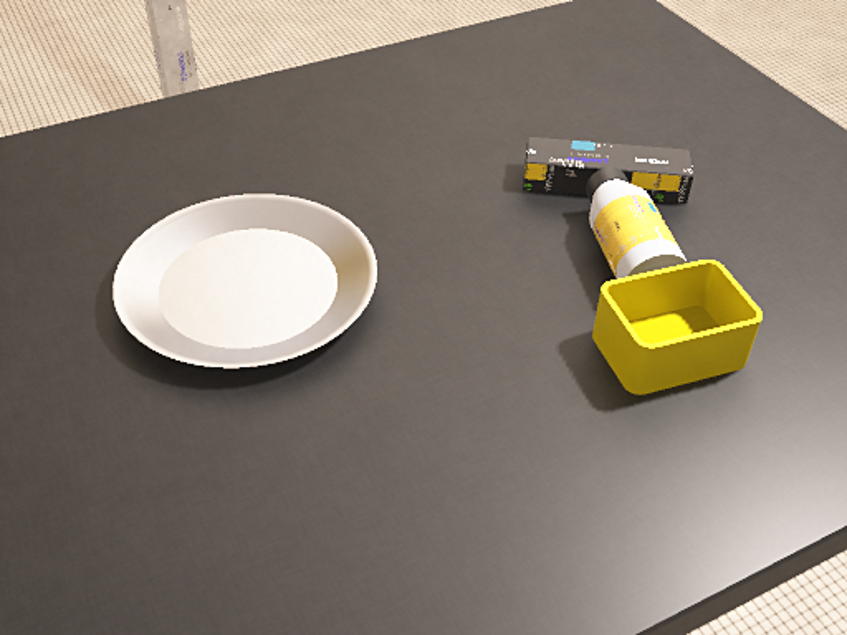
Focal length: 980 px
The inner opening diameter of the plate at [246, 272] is 17cm.
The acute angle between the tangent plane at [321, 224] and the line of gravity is 66°.
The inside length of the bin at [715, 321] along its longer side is 8cm.
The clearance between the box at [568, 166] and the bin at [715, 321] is 11cm.
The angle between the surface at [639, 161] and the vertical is 90°.
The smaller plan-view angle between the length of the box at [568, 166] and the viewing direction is 84°.
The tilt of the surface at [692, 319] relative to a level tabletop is 0°.
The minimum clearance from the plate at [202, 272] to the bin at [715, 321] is 14cm.
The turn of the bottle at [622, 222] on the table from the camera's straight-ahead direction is 11°.
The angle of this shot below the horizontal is 44°.
